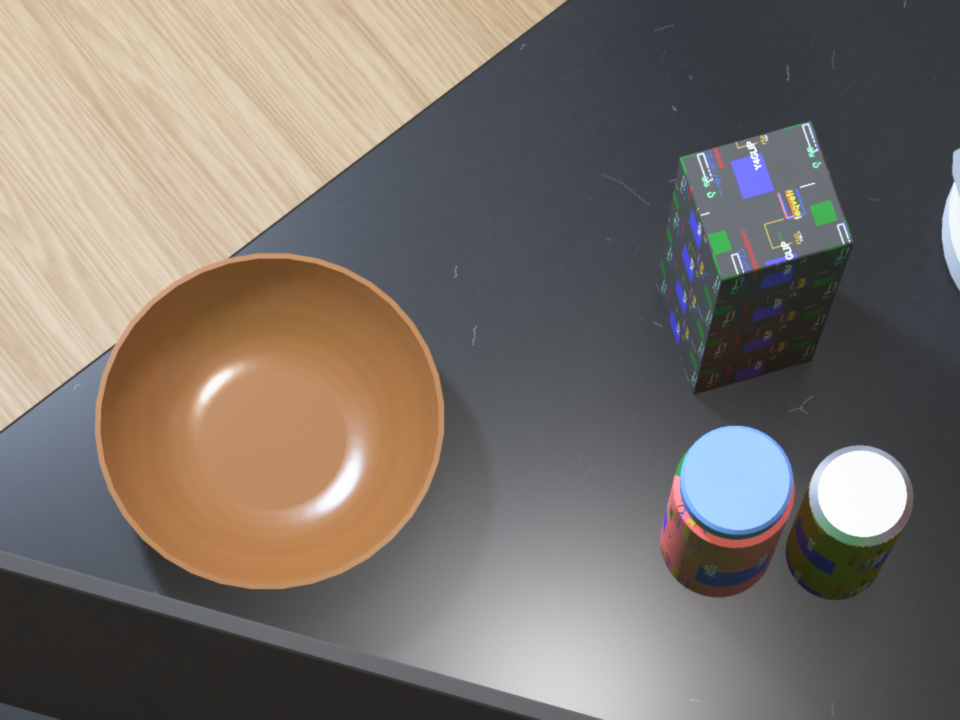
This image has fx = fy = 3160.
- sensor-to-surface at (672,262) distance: 170 centimeters
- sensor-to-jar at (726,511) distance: 159 centimeters
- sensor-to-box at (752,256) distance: 157 centimeters
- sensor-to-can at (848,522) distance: 160 centimeters
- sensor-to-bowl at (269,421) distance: 175 centimeters
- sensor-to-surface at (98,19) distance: 268 centimeters
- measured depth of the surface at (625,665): 172 centimeters
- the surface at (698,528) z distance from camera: 161 centimeters
